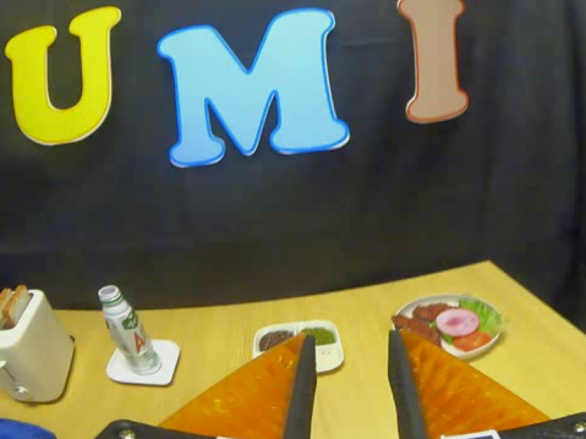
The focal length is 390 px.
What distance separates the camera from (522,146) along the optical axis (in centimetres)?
75.1

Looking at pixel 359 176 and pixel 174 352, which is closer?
pixel 174 352

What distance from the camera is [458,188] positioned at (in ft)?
2.615

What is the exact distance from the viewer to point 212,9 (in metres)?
0.646

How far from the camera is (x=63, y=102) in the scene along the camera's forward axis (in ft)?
2.207

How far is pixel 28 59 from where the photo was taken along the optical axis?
633 millimetres

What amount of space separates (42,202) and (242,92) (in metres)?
0.510

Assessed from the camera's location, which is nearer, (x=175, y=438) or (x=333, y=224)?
(x=175, y=438)

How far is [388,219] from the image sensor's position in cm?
80.3

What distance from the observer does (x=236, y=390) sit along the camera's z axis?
111mm

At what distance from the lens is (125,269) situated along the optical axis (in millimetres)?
784

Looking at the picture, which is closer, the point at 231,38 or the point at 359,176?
the point at 231,38

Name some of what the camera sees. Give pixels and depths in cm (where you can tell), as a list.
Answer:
- small white rectangular dish (329, 352): 64.1 cm
- small bottle (130, 329): 55.6 cm
- white plate (454, 323): 63.7 cm
- wooden table (352, 433): 46.6 cm
- white toaster (22, 345)

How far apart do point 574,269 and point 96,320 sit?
3.645 ft

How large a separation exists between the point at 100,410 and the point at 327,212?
1.999 ft

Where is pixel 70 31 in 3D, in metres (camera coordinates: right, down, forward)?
(-0.488, -0.418, 0.632)

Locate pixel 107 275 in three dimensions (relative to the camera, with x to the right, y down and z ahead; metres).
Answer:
(-0.407, 0.151, 0.785)

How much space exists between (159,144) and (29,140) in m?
0.312
